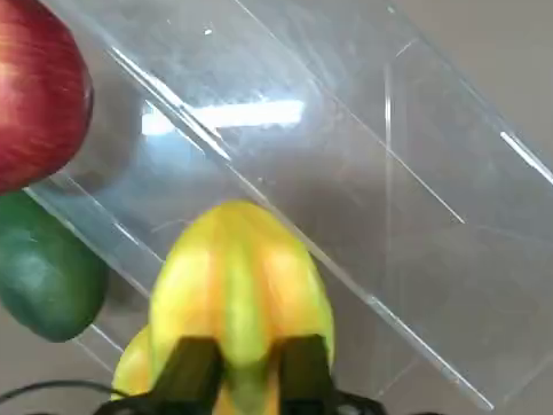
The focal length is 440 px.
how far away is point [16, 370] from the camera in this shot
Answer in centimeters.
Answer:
About 31.7 cm.
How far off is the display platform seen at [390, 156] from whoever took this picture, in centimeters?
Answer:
Roughly 29.6 cm from the viewpoint.
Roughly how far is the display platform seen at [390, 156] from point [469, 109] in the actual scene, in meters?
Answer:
I'd say 0.060 m.
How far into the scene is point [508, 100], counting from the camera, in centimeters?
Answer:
Close to 29.1 cm.
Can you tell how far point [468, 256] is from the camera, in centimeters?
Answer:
30.4 cm from the camera.
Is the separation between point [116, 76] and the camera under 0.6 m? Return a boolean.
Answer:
true
